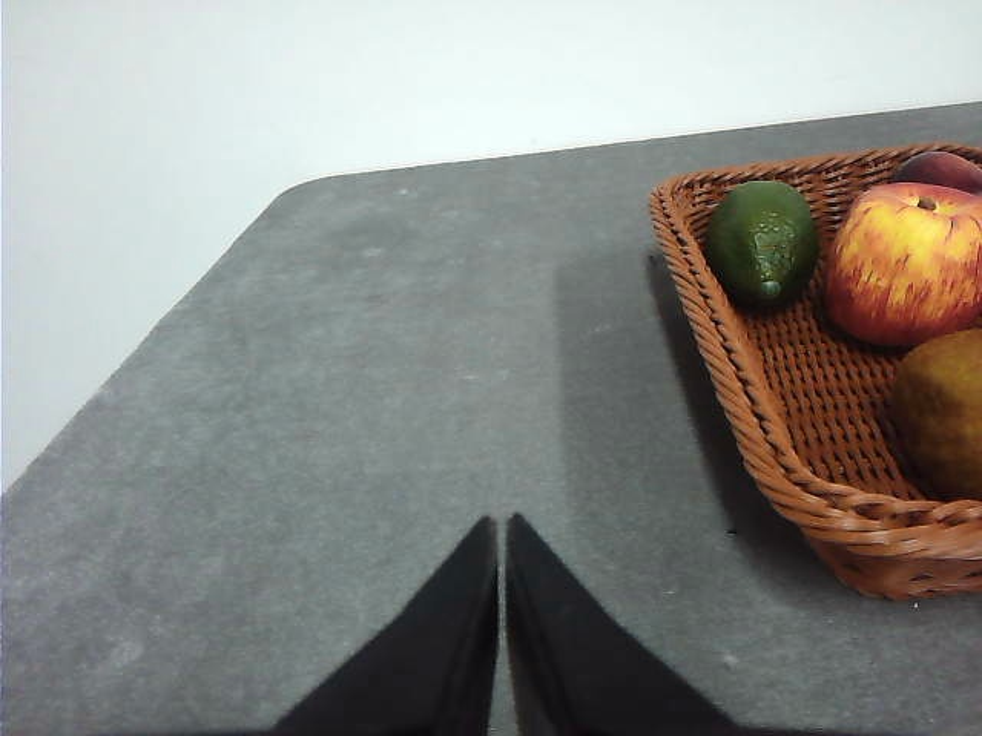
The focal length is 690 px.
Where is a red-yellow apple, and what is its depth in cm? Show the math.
Pixel: (906, 261)
Endpoints: (902, 181), (902, 345)
Apparent size = 345 - 181 = 164 px
True size ≈ 7.6 cm
Depth = focal length * true size / apparent size = 690 * 7.6 / 164 = 32.0 cm
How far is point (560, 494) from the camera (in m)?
0.296
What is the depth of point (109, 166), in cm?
73.2
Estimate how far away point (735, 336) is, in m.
0.272
